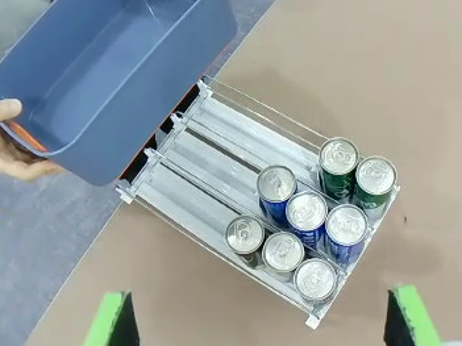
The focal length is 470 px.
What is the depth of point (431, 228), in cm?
68.6
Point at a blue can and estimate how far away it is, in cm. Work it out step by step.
Location: (306, 207)
Edges: (287, 216), (324, 222)
Span in the image = sqrt((324 - 287)^2 + (222 - 216)^2) = 37 px
Physical span ≈ 4.5 cm
Depth = focal length * physical span / span in the image = 470 * 4.5 / 37 = 57.2 cm
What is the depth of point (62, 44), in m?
0.596
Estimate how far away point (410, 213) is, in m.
0.699
